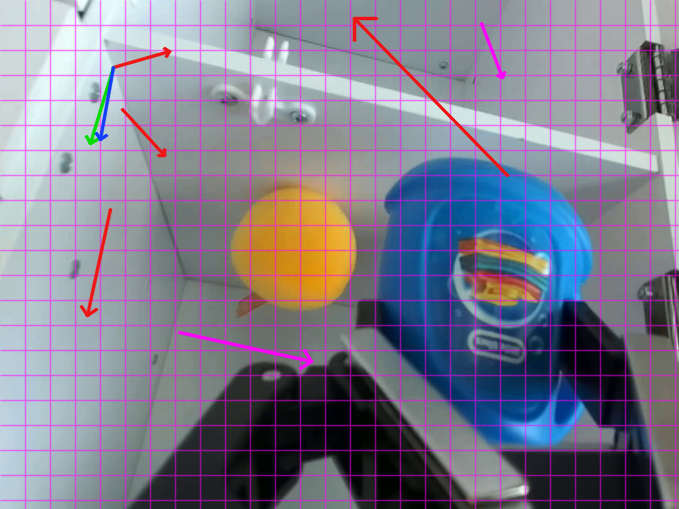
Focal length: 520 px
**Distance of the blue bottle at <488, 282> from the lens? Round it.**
6 in

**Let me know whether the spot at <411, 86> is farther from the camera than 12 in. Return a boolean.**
true

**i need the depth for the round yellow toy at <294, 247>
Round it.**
10 in

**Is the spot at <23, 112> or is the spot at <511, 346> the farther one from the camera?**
the spot at <23, 112>

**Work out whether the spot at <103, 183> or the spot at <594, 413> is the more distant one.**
the spot at <103, 183>

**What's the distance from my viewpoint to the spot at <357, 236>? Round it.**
13 in

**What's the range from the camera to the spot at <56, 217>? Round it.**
8 in

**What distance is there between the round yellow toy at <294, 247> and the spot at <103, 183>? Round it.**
3 in

